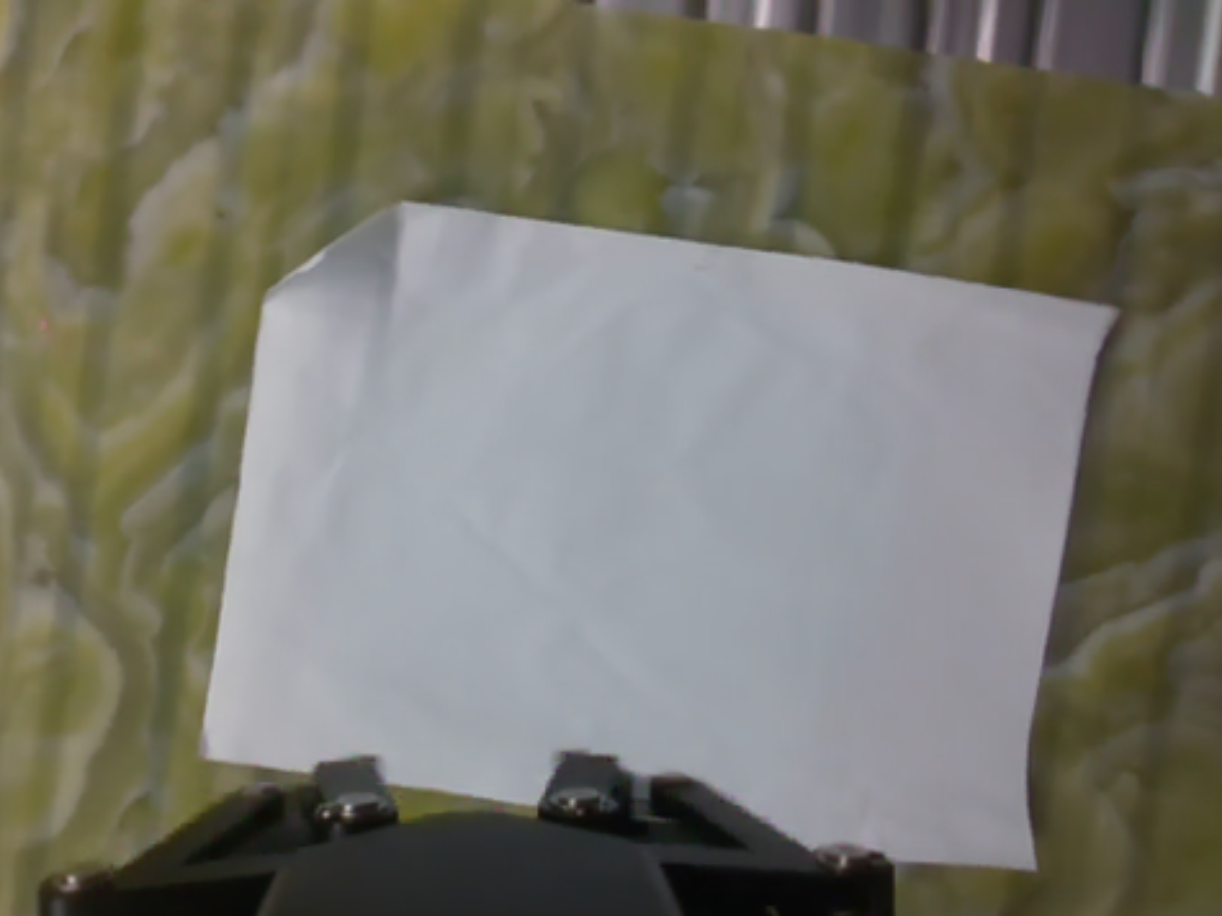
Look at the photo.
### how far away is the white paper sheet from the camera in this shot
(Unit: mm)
413 millimetres

